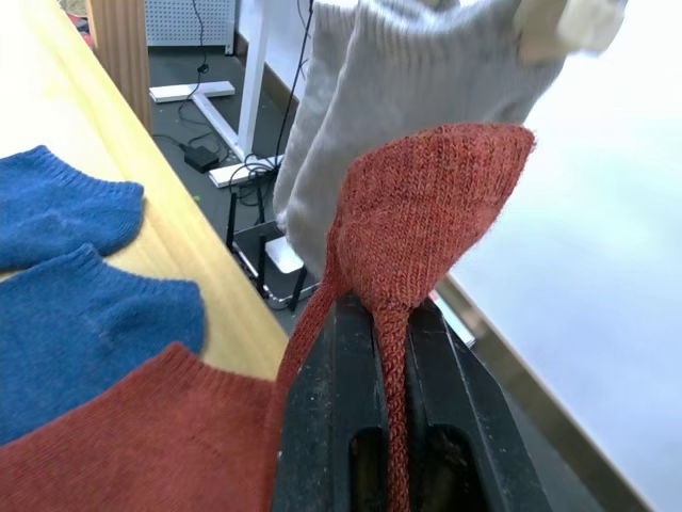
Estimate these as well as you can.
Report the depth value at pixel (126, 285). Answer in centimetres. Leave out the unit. 22.1
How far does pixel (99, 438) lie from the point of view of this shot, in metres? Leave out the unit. 0.171
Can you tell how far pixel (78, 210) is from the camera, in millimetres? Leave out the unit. 249
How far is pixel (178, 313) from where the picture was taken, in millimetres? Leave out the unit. 219
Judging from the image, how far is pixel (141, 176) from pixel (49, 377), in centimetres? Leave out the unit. 15.2
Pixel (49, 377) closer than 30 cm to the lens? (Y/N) Y
